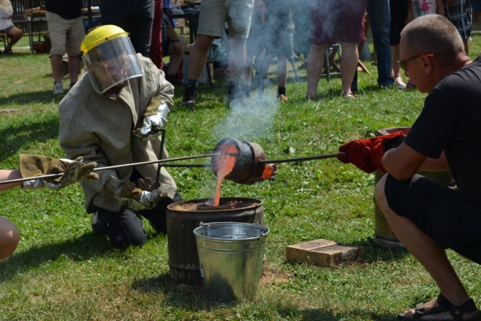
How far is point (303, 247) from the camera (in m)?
7.283
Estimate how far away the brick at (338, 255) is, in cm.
704.5
